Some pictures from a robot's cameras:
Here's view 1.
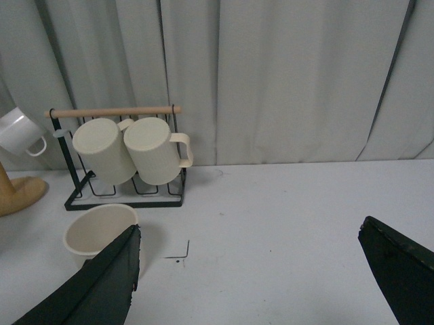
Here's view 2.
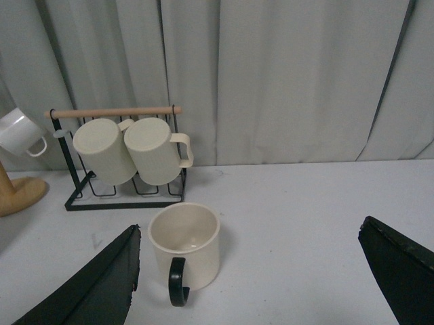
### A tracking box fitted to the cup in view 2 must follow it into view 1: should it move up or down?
Up

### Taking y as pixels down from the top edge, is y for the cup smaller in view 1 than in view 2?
Yes

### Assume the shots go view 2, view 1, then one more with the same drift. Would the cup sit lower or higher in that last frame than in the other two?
Higher

